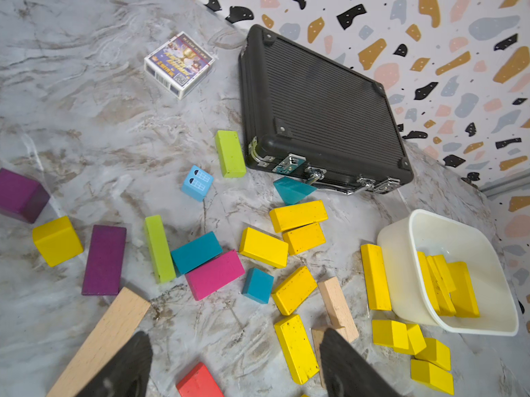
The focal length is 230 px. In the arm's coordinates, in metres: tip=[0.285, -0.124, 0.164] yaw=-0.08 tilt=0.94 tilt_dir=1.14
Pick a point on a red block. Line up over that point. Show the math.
Red block: at (200, 387)
Going straight down, the gripper lands at: (169, 324)
Error right in the image: about 0.030 m
Error up in the image: about -0.048 m
Image right, in the arm's axes = (cos(yaw), sin(yaw)) = (cos(-0.08), sin(-0.08)) = (0.997, -0.080)
Image up, in the arm's axes = (-sin(yaw), cos(yaw)) = (0.080, 0.997)
Move = error right * image right + error up * image up = 0.030 * (0.997, -0.080) + (-0.048) * (0.080, 0.997) = (0.026, -0.050) m
Target = tip + move = (0.285, -0.124) + (0.026, -0.050) = (0.311, -0.174) m
Distance to move = sqrt(0.026^2 + (-0.050)^2) = 0.056 m
Lined up before the move (within 0.02 m)? 0.056 >= 0.02, so no
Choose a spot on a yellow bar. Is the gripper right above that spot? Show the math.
Yellow bar: at (297, 348)
Going straight down, the gripper lands at: (169, 324)
Error right in the image: about 0.139 m
Error up in the image: about -0.025 m
Image right, in the arm's axes = (cos(yaw), sin(yaw)) = (cos(-0.08), sin(-0.08)) = (0.997, -0.080)
Image up, in the arm's axes = (-sin(yaw), cos(yaw)) = (0.080, 0.997)
Move = error right * image right + error up * image up = 0.139 * (0.997, -0.080) + (-0.025) * (0.080, 0.997) = (0.137, -0.036) m
Target = tip + move = (0.285, -0.124) + (0.137, -0.036) = (0.422, -0.160) m
Distance to move = sqrt(0.137^2 + (-0.036)^2) = 0.142 m
Lined up (within 0.02 m)? 0.142 >= 0.02, so no
